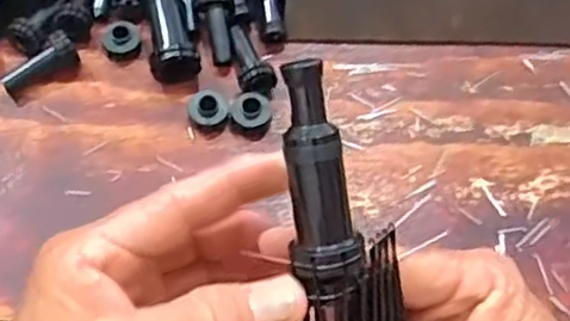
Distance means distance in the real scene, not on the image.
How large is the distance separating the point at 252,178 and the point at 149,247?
0.138 feet

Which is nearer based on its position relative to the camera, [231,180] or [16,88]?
[231,180]

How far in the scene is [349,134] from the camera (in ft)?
1.201

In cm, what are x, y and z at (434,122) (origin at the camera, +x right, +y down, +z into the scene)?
(7.2, -1.9, 37.0)

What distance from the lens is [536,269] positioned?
1.117 feet

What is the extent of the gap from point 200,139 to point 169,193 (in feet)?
0.319

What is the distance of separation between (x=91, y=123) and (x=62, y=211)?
1.80 inches

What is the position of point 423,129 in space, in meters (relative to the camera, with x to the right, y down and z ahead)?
(0.066, -0.015, 0.367)

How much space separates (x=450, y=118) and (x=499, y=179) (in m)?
0.037

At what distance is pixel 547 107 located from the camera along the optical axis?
14.87 inches

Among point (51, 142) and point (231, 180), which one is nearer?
point (231, 180)

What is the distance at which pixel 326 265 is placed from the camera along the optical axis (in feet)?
0.780

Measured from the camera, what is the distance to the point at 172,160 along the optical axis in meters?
0.348

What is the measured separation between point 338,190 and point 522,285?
80 mm

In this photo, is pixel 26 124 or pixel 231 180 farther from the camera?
pixel 26 124

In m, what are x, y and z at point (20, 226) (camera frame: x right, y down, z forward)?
(-0.116, 0.029, 0.331)

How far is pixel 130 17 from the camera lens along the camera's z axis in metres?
0.376

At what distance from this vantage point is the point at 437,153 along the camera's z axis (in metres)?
0.361

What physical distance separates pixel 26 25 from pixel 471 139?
0.723ft

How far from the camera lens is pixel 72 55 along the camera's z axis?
0.366 m

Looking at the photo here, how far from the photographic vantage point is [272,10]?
1.251ft
